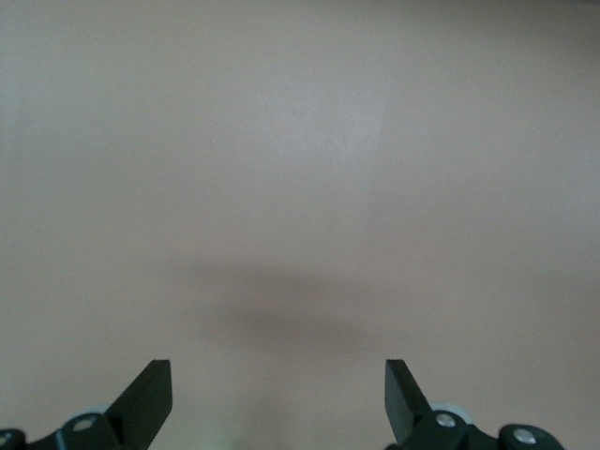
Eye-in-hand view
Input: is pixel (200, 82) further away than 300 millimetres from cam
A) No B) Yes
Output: B
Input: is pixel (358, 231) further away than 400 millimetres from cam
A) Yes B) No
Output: A
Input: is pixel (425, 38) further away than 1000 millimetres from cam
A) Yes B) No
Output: B
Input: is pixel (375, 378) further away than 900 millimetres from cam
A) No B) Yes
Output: A
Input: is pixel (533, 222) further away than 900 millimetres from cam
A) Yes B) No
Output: B
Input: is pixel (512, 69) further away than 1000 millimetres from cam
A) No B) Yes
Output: A
